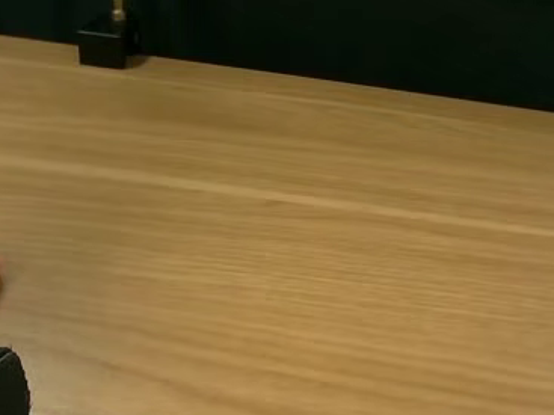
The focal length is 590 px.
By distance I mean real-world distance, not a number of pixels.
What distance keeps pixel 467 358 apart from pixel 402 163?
203mm

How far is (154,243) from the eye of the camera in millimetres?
367

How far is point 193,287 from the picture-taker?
1.112 ft

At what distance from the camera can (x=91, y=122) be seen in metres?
0.485

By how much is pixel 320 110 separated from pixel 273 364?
0.995ft

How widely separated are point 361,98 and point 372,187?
0.540ft

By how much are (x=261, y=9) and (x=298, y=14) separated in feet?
0.142

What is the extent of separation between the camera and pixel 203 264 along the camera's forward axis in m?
0.356

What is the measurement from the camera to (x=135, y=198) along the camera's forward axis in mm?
405

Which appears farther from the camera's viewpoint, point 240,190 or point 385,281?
point 240,190

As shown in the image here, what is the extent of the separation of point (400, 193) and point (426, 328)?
0.447ft

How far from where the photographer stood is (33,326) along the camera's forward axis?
305 mm

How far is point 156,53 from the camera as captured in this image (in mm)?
735

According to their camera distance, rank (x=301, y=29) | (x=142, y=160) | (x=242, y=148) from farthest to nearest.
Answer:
(x=301, y=29)
(x=242, y=148)
(x=142, y=160)

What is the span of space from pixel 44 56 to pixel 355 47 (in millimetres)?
343

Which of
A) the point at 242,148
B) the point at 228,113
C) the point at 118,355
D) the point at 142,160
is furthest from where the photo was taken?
the point at 228,113

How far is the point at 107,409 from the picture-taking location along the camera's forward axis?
270 millimetres

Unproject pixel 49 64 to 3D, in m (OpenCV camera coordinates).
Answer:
(-0.223, -0.142, 0.576)

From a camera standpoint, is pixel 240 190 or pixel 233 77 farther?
pixel 233 77

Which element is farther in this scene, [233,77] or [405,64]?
[405,64]

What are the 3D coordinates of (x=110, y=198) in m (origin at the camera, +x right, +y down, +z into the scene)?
(-0.112, -0.007, 0.403)

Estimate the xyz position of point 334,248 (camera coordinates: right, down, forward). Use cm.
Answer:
(3.7, 2.6, 38.0)

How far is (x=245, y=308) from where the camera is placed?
32.9 cm
